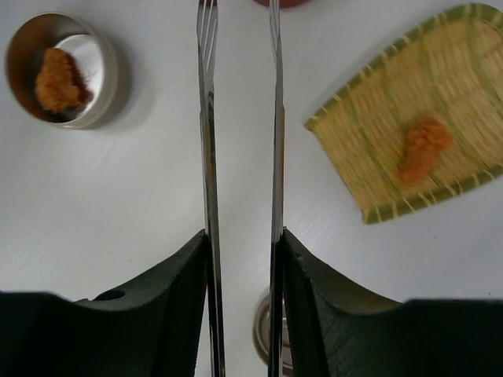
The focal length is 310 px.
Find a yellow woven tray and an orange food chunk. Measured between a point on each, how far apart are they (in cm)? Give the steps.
Yellow woven tray: at (441, 72), depth ≈ 31.4 cm
Orange food chunk: at (430, 137), depth ≈ 29.2 cm
Offset across the image ≈ 7.6 cm
Depth offset = 31.4 - 29.2 = 2.2 cm
Total distance = √(offset across the image² + depth offset²) = √(7.6² + 2.2²) = 7.9 cm
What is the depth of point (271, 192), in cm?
35.7
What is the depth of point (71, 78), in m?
0.343
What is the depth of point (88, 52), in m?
0.349
